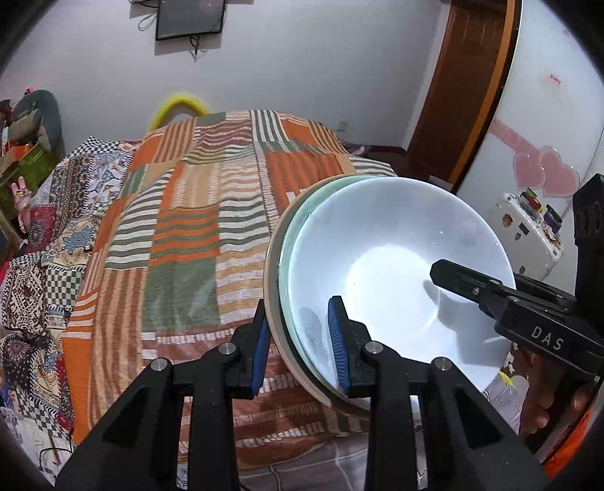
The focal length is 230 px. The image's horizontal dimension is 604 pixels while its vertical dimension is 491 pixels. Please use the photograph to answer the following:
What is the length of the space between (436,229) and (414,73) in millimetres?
2313

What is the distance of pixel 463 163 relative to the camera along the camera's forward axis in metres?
1.068

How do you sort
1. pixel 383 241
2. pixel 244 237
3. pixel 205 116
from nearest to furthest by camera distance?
pixel 383 241 → pixel 244 237 → pixel 205 116

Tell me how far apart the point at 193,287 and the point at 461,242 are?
295 mm

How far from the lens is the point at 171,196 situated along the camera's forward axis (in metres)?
0.377

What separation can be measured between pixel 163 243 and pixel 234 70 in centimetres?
137.6

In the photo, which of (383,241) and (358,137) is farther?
(358,137)

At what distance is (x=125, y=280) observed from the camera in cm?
26.0

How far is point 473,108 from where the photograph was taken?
126.8 centimetres

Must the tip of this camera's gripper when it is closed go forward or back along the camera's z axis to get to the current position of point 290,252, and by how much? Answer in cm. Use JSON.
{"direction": "back", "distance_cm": 2.2}

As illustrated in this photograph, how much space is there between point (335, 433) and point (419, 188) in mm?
247

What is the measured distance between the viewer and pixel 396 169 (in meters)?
1.983

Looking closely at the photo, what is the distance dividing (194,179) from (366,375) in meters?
0.455

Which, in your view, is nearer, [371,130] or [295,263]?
[295,263]

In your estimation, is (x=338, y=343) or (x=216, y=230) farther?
(x=216, y=230)

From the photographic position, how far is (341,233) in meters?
0.135

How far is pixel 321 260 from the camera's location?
125 millimetres

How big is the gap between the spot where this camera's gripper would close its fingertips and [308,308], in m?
0.022

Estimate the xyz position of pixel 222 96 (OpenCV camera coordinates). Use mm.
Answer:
(-519, -955, 1218)

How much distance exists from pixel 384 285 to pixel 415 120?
2.453 meters

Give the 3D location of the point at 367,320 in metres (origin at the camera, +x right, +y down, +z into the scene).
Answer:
(0.041, 0.048, 0.137)

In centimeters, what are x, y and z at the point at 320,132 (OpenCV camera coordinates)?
(6.5, -40.9, 78.3)

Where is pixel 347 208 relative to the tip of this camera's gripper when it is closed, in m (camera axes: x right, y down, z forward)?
(0.026, -0.056, 0.003)

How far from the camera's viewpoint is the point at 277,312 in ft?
0.321

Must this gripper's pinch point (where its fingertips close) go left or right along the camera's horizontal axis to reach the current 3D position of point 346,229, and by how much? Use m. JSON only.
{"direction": "right", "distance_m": 0.026}

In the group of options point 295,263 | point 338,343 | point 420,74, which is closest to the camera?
point 338,343

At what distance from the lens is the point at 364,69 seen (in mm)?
1414
